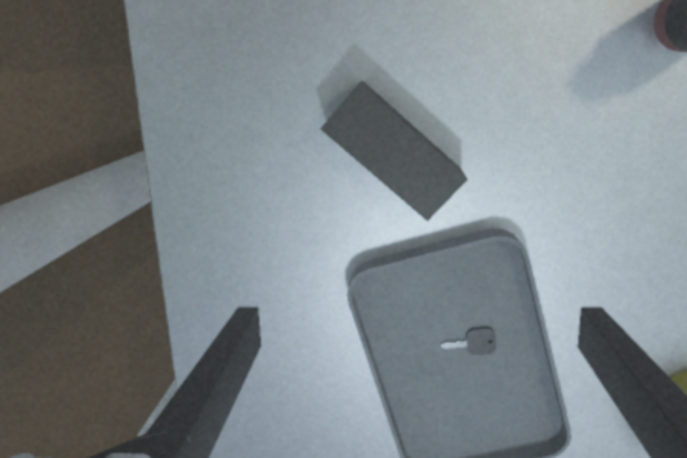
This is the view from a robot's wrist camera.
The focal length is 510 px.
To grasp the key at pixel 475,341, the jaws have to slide right.
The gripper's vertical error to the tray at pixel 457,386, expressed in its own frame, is 20.4 cm down.
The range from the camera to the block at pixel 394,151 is 35.1 cm.
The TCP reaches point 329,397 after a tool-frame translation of 5.9 cm to the left, 22.0 cm down and 27.4 cm forward.
